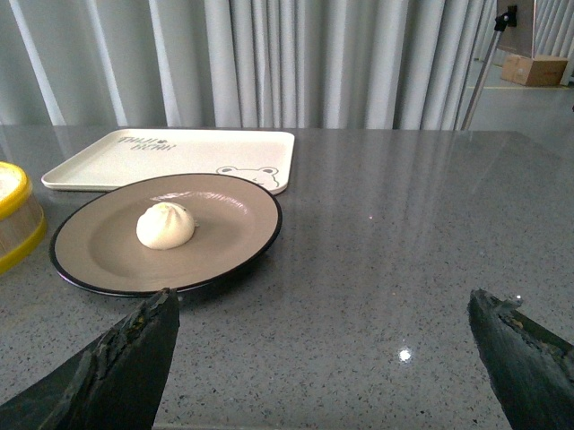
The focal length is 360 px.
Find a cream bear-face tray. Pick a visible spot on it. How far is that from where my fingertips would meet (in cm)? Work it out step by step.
Where the fingertips would meet: pixel (315, 299), depth: about 10.0 cm
Cream bear-face tray: pixel (130, 156), depth: about 64.7 cm
Ahead = object depth - fingertip depth = 64.7 - 10.0 = 54.7 cm
Right of the fingertips: about -29.4 cm
Down from the fingertips: about -13.8 cm
Straight-line distance = sqrt(ahead^2 + right^2 + down^2) = sqrt(54.7^2 + (-29.4)^2 + (-13.8)^2) = 63.6 cm
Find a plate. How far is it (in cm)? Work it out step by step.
Location: (99, 254)
Opposite edges: (50, 249), (281, 220)
Span in pixels = sqrt((281 - 50)^2 + (249 - 220)^2) = 233 px
Actual span: about 21.6 cm
Depth = focal length * actual span / span in pixels = 360 * 21.6 / 233 = 33.4 cm
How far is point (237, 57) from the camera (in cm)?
73.2
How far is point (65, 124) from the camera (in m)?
0.820
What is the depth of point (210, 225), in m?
0.405
